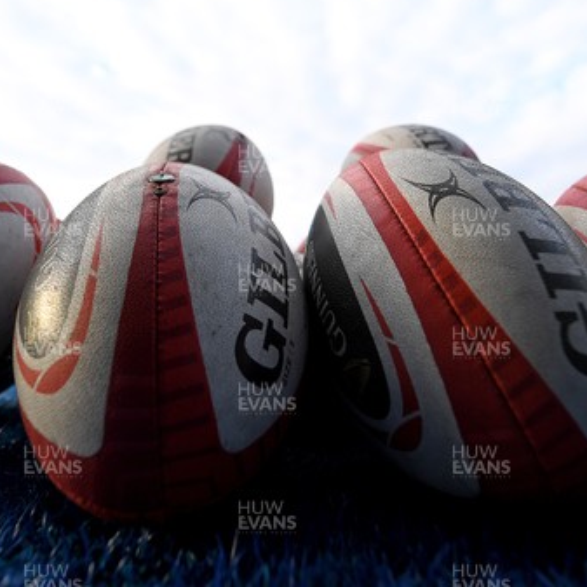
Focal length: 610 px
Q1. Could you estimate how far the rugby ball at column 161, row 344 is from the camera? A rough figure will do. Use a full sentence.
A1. The estimated depth of the rugby ball at column 161, row 344 from the camera is 38 cm.

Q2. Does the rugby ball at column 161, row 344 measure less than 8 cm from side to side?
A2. No

